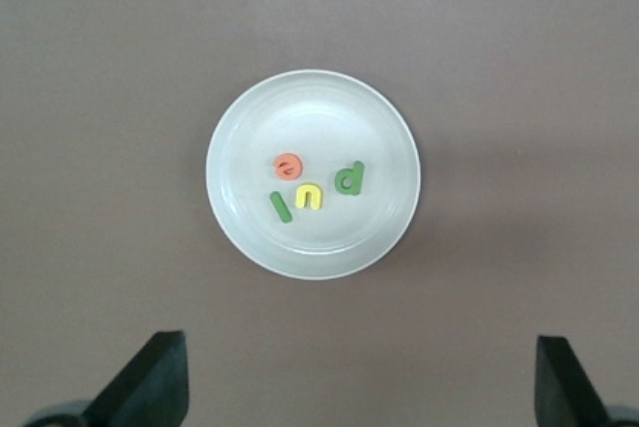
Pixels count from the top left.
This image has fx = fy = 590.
**How far in the gripper's pointing direction does the beige plate seen at [314, 245] lie beyond the fingertips in centimetres?**
Close to 39.9 centimeters.

**Sideways move to line up with the beige plate seen at [314, 245], please. Measure in centimetres.**
7.4 centimeters to the left, approximately.

